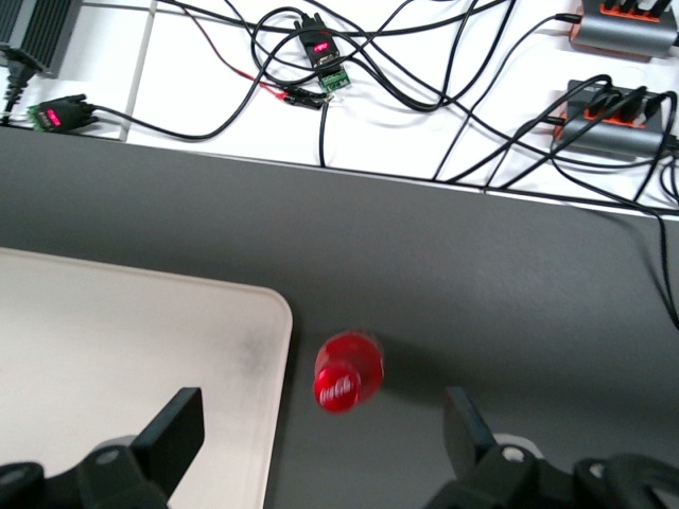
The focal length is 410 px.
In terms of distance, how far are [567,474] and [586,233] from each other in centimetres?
37.2

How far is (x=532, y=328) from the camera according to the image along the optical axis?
399 millimetres

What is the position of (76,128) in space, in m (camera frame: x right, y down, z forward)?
(-0.312, -0.147, 0.472)

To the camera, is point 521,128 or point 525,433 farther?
point 521,128

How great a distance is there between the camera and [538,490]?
3.44 inches

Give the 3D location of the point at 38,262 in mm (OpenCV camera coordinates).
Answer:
(-336, 8, 445)

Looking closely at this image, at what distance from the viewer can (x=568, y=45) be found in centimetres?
44.2

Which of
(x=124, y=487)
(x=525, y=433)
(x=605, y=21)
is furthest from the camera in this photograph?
(x=605, y=21)

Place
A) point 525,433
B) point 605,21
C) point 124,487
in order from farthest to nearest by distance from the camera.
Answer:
point 605,21 > point 525,433 > point 124,487

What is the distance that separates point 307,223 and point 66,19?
39.3 cm

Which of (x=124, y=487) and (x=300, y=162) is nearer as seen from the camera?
(x=124, y=487)

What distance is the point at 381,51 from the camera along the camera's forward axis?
0.452 meters

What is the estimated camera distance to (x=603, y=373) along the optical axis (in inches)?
15.31

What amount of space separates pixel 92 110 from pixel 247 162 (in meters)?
0.195

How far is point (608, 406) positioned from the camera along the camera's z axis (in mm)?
385

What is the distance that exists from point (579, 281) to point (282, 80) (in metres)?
0.381

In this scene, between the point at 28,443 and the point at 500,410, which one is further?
the point at 28,443

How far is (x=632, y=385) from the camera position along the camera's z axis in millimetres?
386

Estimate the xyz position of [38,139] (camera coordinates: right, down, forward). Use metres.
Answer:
(-0.351, -0.133, 0.464)

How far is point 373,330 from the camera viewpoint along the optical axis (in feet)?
1.343

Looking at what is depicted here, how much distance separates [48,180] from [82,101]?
0.098 metres

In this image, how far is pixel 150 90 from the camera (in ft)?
1.554

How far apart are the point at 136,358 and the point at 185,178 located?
198mm
